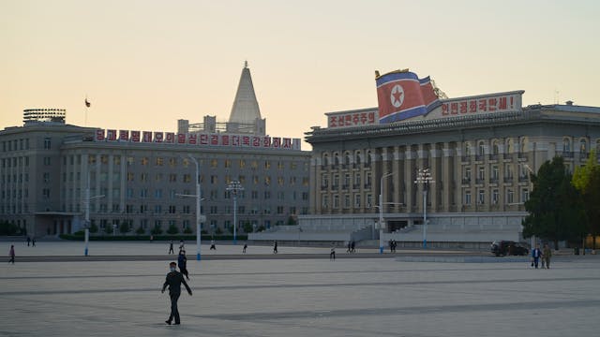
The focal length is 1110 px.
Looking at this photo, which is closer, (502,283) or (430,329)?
(430,329)

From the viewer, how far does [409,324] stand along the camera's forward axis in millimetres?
31391

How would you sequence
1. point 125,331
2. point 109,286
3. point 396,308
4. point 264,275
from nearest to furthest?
point 125,331, point 396,308, point 109,286, point 264,275

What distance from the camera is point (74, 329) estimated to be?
29484mm

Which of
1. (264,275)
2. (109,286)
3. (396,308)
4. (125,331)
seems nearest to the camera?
(125,331)

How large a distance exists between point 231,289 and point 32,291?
8.22 metres

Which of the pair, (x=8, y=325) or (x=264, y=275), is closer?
(x=8, y=325)

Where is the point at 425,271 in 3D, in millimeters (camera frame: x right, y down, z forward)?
(7596, 6230, 67312)

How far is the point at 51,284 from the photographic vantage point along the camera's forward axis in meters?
50.3

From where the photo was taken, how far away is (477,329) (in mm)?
29984

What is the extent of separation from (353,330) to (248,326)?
3075 millimetres

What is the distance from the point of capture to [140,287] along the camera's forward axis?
4788 centimetres

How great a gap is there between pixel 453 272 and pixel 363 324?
33.7m

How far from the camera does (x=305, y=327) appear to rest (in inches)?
1203

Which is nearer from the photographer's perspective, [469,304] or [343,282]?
[469,304]

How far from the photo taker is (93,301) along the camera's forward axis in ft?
129

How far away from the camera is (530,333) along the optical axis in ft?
94.6

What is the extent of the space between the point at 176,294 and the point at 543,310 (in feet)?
40.8

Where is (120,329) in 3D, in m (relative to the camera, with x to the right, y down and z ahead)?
(-4.82, 4.31, 29.77)

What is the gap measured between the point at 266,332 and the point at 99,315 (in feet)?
22.7

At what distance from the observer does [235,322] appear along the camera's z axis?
3192 cm

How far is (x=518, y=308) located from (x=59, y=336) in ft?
53.2

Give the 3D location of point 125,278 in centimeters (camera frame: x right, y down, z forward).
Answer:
(-881, 555, 5591)
